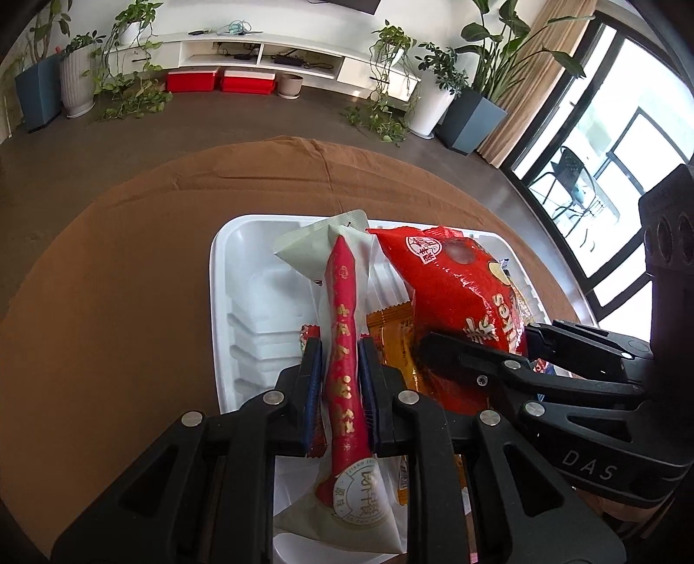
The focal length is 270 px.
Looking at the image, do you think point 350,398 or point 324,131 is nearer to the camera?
point 350,398

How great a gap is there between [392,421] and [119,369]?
13.4 centimetres

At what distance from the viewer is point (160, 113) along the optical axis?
96.3cm

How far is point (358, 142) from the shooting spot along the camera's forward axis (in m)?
1.294

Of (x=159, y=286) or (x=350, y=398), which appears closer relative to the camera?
(x=350, y=398)

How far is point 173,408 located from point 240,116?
1.406 meters

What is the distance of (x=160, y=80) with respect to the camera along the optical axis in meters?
0.982

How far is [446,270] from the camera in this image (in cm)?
11.1

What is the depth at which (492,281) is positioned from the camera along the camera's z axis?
112 millimetres

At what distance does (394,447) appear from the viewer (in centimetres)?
6.4

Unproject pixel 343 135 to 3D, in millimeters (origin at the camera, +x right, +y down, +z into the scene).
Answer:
(23, -755, 1289)

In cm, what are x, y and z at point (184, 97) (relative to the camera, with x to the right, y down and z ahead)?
(-88.9, -103.9, 109.5)

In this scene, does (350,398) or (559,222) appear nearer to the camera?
(350,398)

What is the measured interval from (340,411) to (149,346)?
10.7 centimetres

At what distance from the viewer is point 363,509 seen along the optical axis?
6.1 cm

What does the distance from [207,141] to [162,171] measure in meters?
0.993

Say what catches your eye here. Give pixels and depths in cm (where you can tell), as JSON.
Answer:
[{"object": "small red wrapper", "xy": [309, 333]}, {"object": "brown cloth", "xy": [109, 282], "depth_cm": 12.1}]

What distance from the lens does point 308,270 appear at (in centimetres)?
12.7
